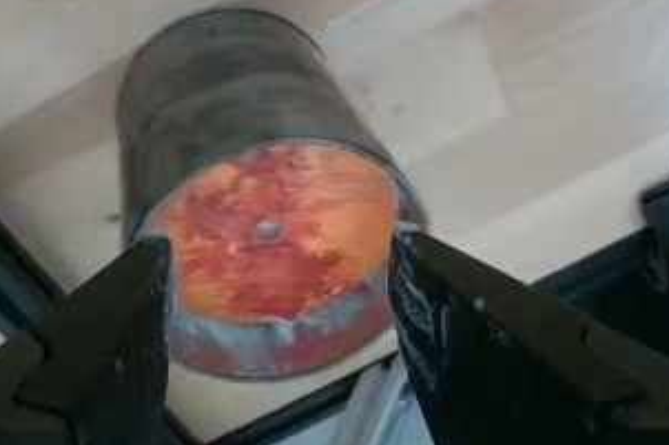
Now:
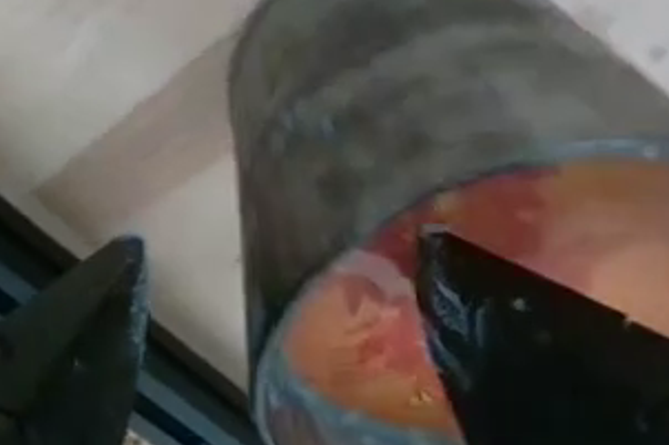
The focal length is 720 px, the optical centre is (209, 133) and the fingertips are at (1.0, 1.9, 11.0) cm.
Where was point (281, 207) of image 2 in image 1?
[155, 161]
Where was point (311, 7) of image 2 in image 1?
[183, 49]
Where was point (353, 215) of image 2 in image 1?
[194, 165]
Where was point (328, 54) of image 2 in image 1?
[192, 78]
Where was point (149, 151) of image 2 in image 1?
[45, 136]
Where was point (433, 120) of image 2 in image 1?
[241, 120]
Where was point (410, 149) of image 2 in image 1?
[228, 133]
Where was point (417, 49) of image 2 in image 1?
[241, 83]
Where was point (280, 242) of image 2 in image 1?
[152, 179]
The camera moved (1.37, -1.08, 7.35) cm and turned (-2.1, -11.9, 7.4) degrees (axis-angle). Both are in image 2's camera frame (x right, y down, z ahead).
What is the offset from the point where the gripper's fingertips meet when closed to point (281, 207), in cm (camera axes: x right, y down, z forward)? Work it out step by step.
In image 1: (155, 161)
Lens distortion: small
Corrected for the turn = (155, 161) rotated by (2.1, 11.9, -7.4) degrees = (307, 132)
Disparity in y = 132 − 207 = -75 px
Pixels from centre = 132 − 133 = -1 px
Depth = (focal length × move down − pixels from centre × move ahead) / disparity = (720 × (-1.08) − (-1) × 7.35) / (-75) = (-777.6 − (-7.35)) / (-75) = -770.25 / (-75) = 10.3 cm
Right of the camera = (x − centre x) × depth / focal length = (281 − 209) × 10.3 / 720 = 1.0 cm
Down from the camera = (y − centre y) × depth / focal length = (207 − 133) × 10.3 / 720 = 1.1 cm
From the fingertips = (right, down, depth) − fingertips = (1.0, 1.1, 10.3) − (1.0, 1.9, 11.0) = (0.0, -0.8, -0.7) cm
Would closing now pinch that exact spot? maybe
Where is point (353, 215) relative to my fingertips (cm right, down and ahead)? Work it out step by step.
In image 1: (194, 165)
Lens distortion: small
Corrected for the turn = (194, 165) rotated by (2.1, 11.9, -7.4) degrees = (347, 131)
Disparity in y = 131 − 215 = -84 px
Pixels from centre = 131 − 133 = -2 px
Depth = (focal length × move down − pixels from centre × move ahead) / disparity = (720 × (-1.08) − (-2) × 7.35) / (-84) = (-777.6 − (-14.7)) / (-84) = -762.9 / (-84) = 9.1 cm
Right of the camera = (x − centre x) × depth / focal length = (353 − 209) × 9.1 / 720 = 1.8 cm
Down from the camera = (y − centre y) × depth / focal length = (215 − 133) × 9.1 / 720 = 1.0 cm
From the fingertips = (right, down, depth) − fingertips = (1.8, 1.0, 9.1) − (1.0, 1.9, 11.0) = (0.8, -0.9, -1.9) cm
Would closing now pinch that exact spot? maybe
